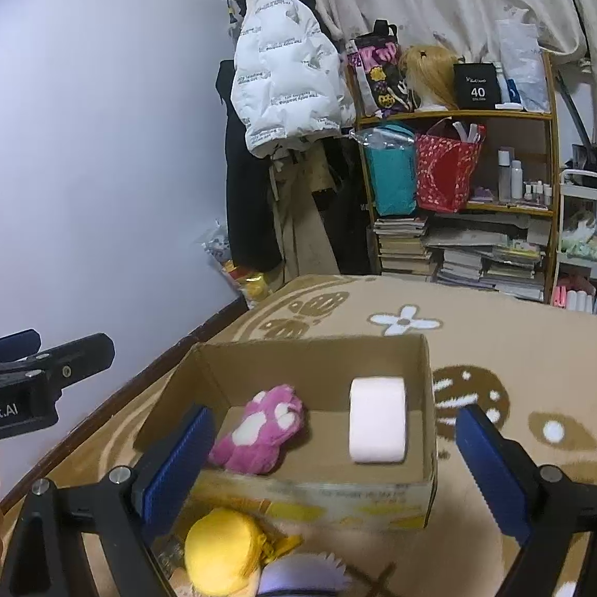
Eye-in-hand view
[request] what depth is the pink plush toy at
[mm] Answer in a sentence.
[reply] Its depth is about 294 mm.
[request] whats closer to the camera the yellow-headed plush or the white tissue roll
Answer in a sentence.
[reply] The yellow-headed plush is closer.
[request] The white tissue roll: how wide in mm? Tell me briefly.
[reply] About 51 mm.
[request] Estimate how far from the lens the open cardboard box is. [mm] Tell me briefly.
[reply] About 180 mm from the camera.
